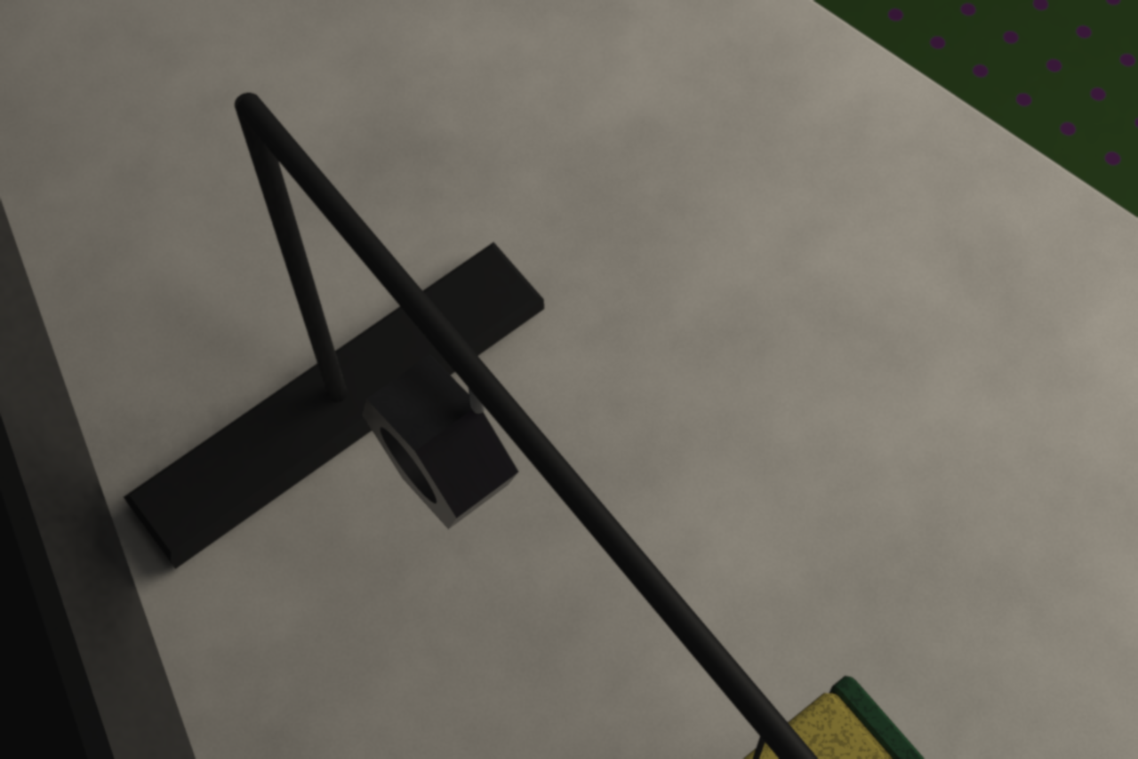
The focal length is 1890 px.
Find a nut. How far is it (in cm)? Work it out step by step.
Position in the image: (439, 441)
Endpoints: (394, 379), (484, 501)
Span in pixels = sqrt((484 - 394)^2 + (501 - 379)^2) = 152 px
True span: about 3.9 cm
Depth = focal length * true span / span in pixels = 1890 * 3.9 / 152 = 48.5 cm
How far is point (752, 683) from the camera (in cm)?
42.6
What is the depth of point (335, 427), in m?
0.658
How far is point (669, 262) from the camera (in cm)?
69.6
